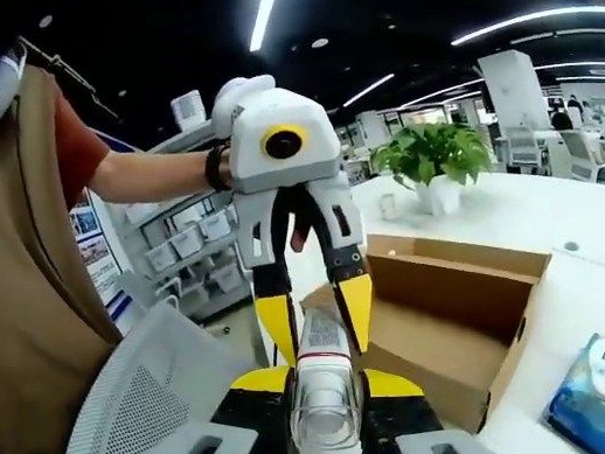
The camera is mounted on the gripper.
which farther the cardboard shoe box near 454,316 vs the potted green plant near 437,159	The potted green plant
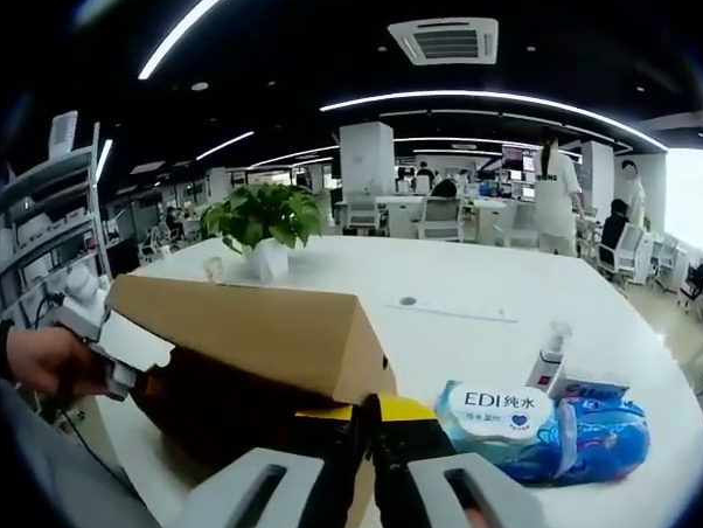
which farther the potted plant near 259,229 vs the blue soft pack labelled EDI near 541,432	The potted plant
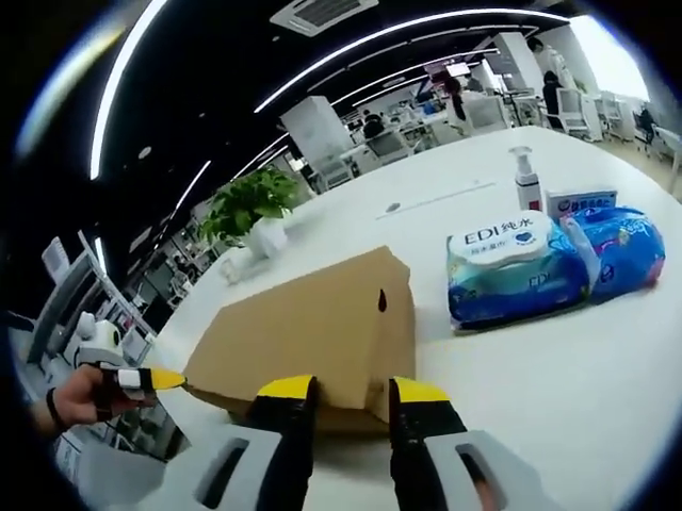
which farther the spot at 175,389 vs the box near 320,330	The spot at 175,389
